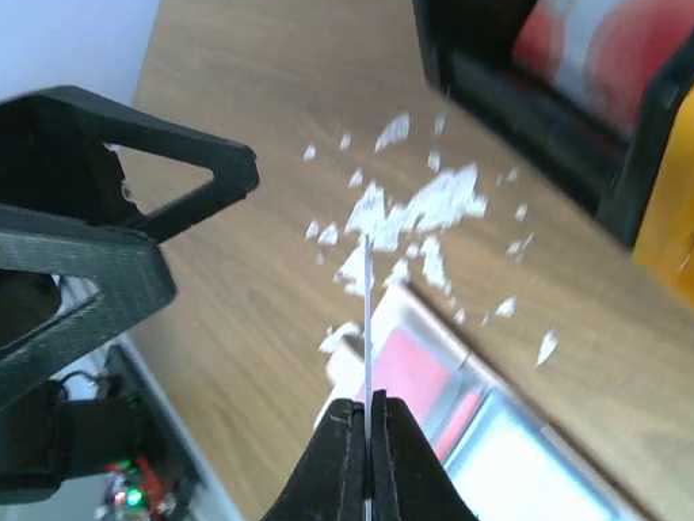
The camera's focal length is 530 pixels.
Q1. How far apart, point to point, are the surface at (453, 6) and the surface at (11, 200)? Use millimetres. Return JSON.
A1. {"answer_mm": 171}

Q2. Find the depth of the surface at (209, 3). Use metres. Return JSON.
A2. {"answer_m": 0.480}

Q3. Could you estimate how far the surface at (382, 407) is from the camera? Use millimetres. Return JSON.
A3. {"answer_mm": 86}

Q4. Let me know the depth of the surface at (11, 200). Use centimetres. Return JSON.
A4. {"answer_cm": 17.2}

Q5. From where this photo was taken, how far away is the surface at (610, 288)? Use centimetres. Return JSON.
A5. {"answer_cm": 19.9}

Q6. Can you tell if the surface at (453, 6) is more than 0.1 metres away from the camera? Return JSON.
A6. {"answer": true}

